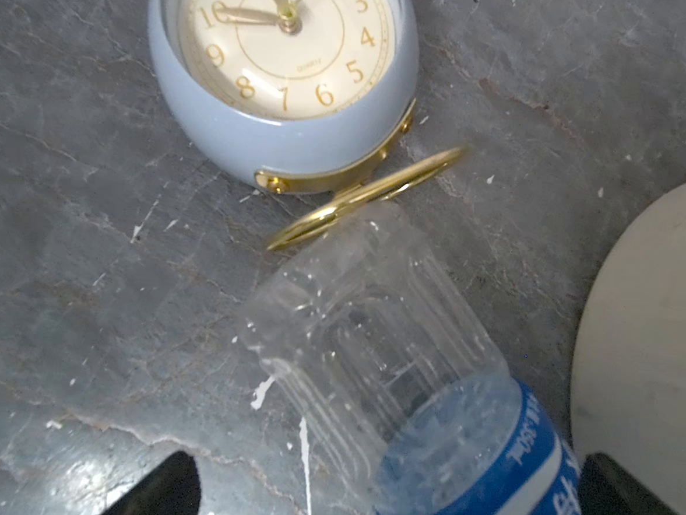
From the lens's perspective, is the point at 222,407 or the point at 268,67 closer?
the point at 268,67

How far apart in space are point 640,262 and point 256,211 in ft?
0.522

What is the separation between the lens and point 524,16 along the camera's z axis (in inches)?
7.06

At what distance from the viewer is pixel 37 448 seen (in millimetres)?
154

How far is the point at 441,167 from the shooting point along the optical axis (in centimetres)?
17.0

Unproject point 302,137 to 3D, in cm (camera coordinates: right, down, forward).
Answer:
(-1.1, -3.3, 11.6)

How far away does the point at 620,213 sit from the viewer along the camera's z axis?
17.6cm

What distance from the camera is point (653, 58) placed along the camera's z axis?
0.184 meters

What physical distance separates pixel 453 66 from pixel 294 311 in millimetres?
125

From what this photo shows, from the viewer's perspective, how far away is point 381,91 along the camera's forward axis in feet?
0.383

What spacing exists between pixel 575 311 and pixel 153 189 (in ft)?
0.615

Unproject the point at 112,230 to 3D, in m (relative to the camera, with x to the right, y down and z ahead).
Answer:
(-0.085, -0.010, 0.160)

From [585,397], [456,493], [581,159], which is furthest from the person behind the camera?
[581,159]

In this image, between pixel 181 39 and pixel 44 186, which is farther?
pixel 44 186

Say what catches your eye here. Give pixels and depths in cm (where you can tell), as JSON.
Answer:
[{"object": "clear plastic bottle", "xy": [371, 332]}, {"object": "clock", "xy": [281, 34], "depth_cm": 12.4}]

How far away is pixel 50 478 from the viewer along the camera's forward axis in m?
0.153

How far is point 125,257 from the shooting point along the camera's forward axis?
0.525ft

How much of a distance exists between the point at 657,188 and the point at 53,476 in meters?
0.280
